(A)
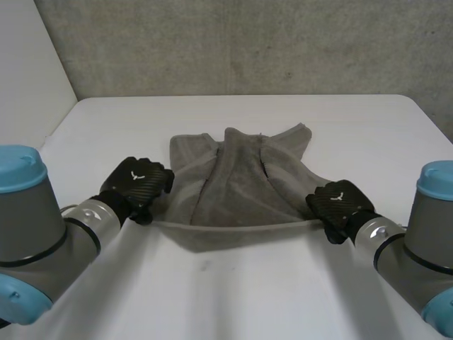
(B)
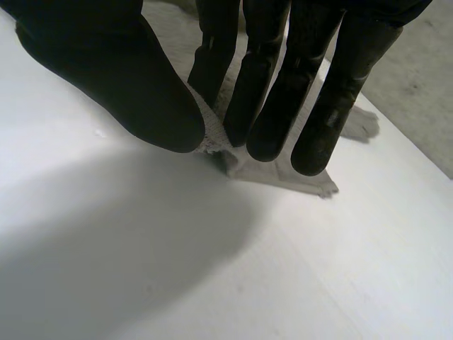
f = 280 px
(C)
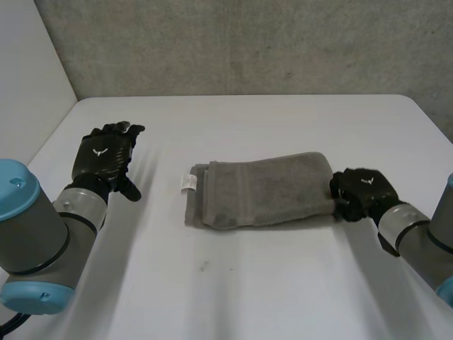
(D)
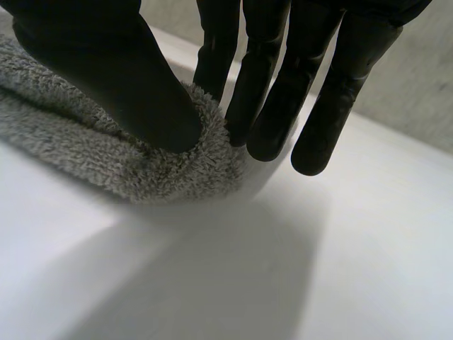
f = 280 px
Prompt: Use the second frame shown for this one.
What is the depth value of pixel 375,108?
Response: 23.9 inches

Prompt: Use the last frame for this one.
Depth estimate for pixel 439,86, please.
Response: 20.4 inches

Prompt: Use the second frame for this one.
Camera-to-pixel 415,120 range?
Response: 22.8 inches

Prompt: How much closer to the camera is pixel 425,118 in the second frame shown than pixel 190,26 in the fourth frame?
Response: 6.0 inches

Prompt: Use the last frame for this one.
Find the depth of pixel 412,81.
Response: 21.1 inches

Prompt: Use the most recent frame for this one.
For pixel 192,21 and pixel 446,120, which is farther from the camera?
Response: Pixel 192,21

